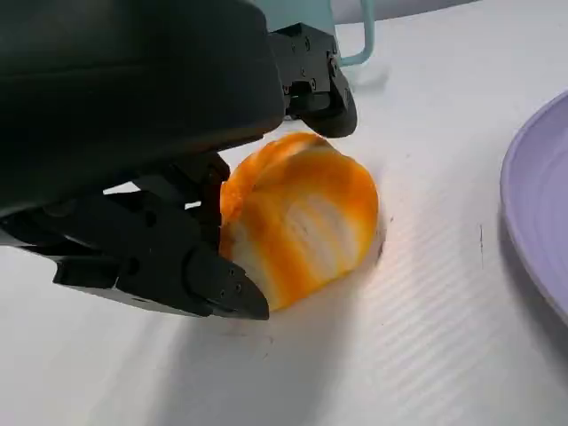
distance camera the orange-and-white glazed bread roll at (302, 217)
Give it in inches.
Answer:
5.7 in, roughly.
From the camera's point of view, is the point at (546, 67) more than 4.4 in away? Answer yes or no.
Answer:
yes
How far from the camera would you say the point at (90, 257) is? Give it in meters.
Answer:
The point at (90, 257) sits about 0.085 m away.
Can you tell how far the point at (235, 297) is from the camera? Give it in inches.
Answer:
I'd estimate 4.7 in.
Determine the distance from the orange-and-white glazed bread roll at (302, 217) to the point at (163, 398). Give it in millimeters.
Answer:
The distance is about 98 mm.
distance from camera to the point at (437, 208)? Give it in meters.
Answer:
Depth: 0.180 m.
